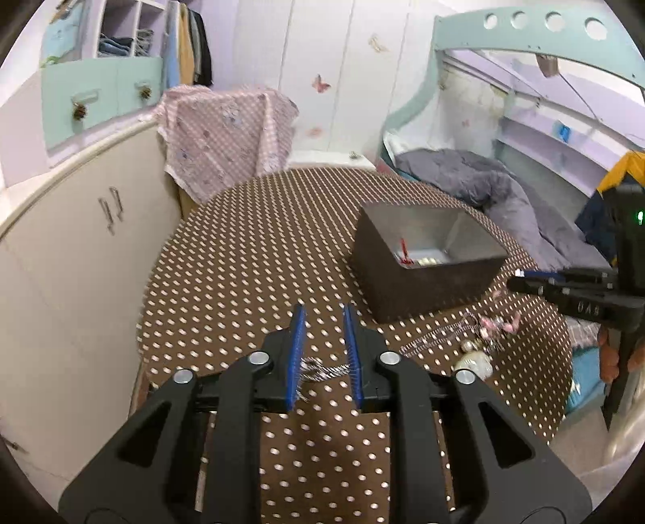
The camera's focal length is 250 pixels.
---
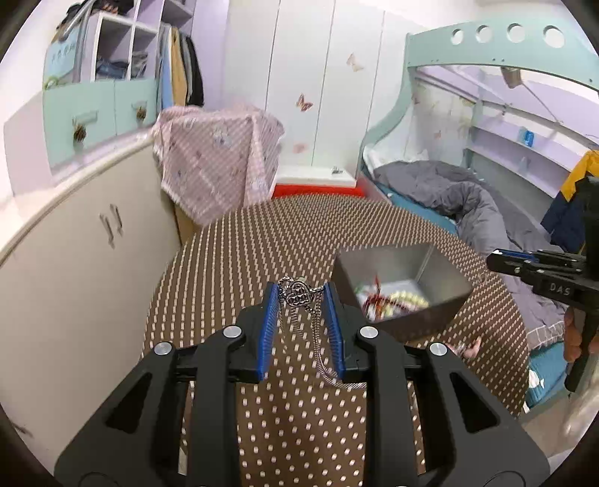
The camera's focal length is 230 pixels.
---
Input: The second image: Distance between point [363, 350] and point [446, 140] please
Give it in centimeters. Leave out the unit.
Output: 224.7
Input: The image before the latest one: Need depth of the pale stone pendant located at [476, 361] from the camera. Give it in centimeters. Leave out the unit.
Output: 16.9
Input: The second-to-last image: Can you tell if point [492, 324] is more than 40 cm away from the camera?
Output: No
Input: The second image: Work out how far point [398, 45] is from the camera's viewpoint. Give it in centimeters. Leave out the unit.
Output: 123.5
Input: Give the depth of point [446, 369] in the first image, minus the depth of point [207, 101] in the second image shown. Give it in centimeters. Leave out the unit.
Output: -113.5
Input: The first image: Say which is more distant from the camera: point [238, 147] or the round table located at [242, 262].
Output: point [238, 147]
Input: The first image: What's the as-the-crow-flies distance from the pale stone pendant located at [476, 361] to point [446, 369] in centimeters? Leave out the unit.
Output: 2.9
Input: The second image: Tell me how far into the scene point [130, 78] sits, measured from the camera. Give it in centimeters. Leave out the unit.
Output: 62.5
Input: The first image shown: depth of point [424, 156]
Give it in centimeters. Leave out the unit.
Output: 143.3
